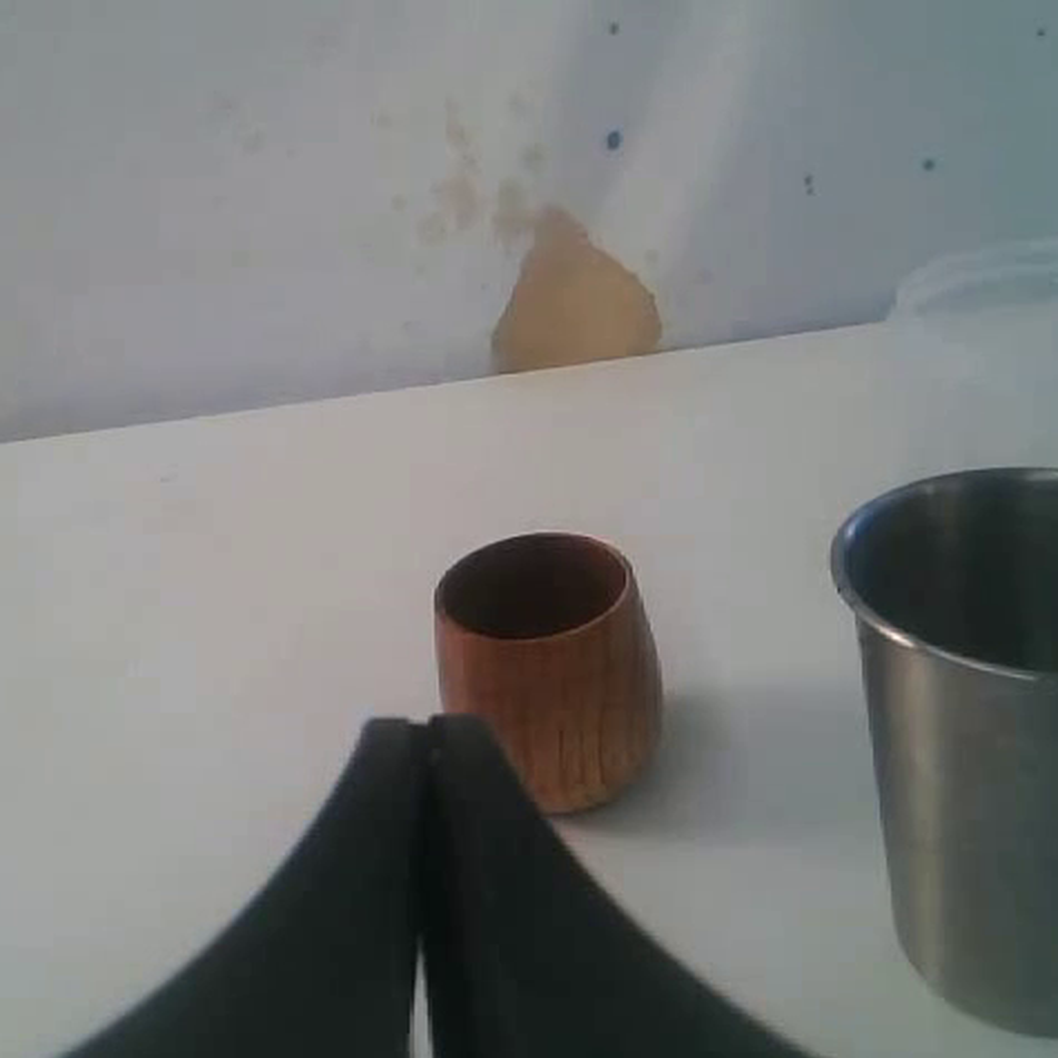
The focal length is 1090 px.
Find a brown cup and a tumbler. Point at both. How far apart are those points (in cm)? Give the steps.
Brown cup: at (549, 669), depth ≈ 32.3 cm
Tumbler: at (1003, 736), depth ≈ 22.2 cm
Offset across the image ≈ 7.8 cm
Depth offset = 32.3 − 22.2 = 10.1 cm
Total distance = √(offset across the image² + depth offset²) = √(7.8² + 10.1²) = 12.8 cm
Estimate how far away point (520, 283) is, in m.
0.701
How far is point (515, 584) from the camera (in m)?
0.376
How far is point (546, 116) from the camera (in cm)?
65.3
